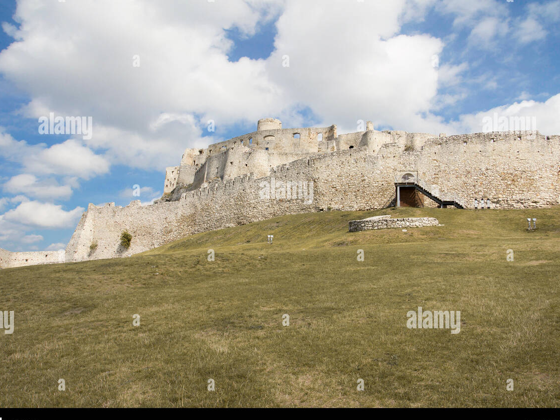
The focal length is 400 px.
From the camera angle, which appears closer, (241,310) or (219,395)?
(219,395)

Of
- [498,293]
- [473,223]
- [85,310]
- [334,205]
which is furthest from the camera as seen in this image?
[334,205]

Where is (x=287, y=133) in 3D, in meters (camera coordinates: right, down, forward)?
(1.46, -15.19, 79.28)

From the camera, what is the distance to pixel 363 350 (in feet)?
29.7

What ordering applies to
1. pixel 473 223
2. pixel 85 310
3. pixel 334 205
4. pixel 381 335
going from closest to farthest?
pixel 381 335, pixel 85 310, pixel 473 223, pixel 334 205

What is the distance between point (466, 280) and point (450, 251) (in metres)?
6.61

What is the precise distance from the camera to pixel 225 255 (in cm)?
2483

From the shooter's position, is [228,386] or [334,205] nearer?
[228,386]

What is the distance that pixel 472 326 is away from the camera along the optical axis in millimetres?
10099

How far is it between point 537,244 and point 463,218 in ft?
38.8

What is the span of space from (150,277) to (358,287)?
10.8m

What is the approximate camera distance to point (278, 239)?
36.6m

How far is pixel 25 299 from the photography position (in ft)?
53.3

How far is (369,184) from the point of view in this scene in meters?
45.0

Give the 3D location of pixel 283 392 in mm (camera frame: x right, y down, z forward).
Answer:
(63, 3418, 7405)

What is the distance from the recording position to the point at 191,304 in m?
14.6

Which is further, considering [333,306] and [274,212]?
[274,212]

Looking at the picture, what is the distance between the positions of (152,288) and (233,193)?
37.7 m

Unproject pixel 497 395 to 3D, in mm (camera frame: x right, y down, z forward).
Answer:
(3735, 3182, 6721)

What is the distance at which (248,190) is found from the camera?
2117 inches

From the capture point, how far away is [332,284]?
16.0 metres

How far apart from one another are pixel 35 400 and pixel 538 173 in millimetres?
44686

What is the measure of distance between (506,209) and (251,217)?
29.4 metres
